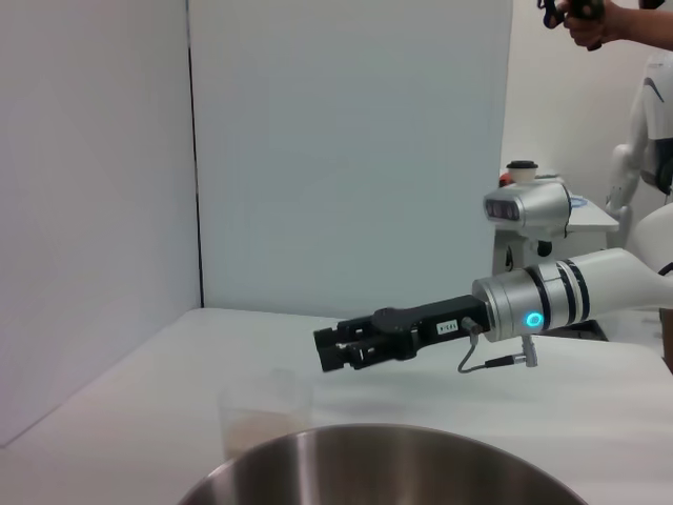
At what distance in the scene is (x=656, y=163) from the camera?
2.258 metres

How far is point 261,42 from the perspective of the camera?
0.822m

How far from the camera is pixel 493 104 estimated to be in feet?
2.563

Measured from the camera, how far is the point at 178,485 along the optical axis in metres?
0.503

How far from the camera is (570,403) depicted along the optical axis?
0.629 meters

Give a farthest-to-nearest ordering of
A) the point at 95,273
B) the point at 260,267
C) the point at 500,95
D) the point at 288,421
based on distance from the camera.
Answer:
the point at 260,267, the point at 500,95, the point at 95,273, the point at 288,421

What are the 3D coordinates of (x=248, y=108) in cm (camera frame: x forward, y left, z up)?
(84.8, 10.7, 19.4)

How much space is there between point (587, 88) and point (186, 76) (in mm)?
2136

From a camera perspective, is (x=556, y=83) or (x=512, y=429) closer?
(x=512, y=429)

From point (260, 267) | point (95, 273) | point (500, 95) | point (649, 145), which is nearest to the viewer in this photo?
point (95, 273)

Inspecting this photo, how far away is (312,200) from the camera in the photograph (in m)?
0.859

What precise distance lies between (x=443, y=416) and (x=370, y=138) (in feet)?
1.232

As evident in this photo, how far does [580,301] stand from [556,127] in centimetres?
227.9

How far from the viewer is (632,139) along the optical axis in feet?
7.797

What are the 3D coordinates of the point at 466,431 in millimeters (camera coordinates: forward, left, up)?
(577, -123, -158)

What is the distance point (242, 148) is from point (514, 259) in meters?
1.356

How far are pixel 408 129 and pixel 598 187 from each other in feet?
6.880

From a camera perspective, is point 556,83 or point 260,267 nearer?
point 260,267

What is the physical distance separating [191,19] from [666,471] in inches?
28.67

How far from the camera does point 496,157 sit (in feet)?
2.609

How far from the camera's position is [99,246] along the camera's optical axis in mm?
675

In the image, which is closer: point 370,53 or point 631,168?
point 370,53

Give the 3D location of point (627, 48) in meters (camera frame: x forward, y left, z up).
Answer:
(2.489, -1.145, 0.795)
